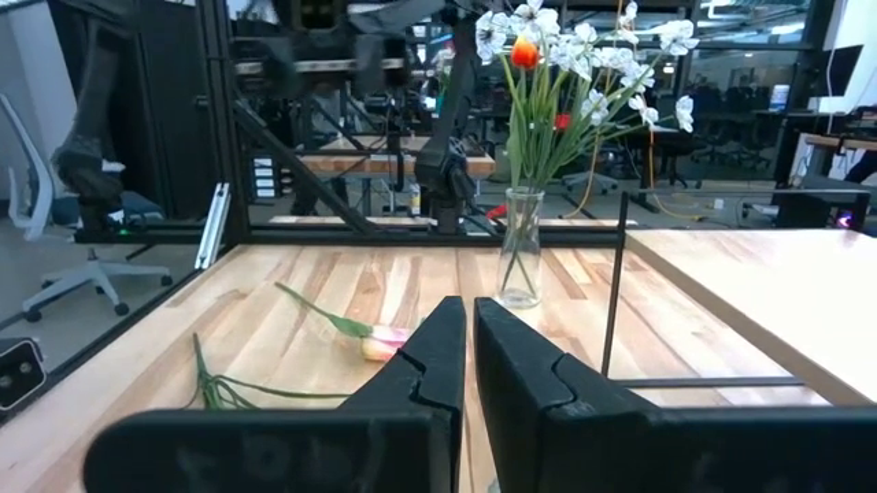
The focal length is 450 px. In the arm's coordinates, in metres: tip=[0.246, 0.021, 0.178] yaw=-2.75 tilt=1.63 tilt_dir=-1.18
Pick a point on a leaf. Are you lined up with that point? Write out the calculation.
Leaf: pixel (351, 327)
Spot straight below the gripper: below the image
Offset right in the image ≈ -0.108 m
Offset up in the image ≈ 0.336 m
Image right, in the arm's axes = (cos(yaw), sin(yaw)) = (cos(-2.75), sin(-2.75)) = (-0.924, -0.382)
Image up, in the arm's axes = (-sin(yaw), cos(yaw)) = (0.382, -0.924)
Move = offset right × image right + offset up × image up = -0.108 × (-0.924, -0.382) + 0.336 × (0.382, -0.924) = (0.228, -0.269) m
New position = tip + move = (0.246, 0.021) + (0.228, -0.269) = (0.474, -0.248) m
Distance to move = √(0.228² + (-0.269)²) = 0.353 m
Lined up (within 0.02 m)? 0.353 ≥ 0.02, so no
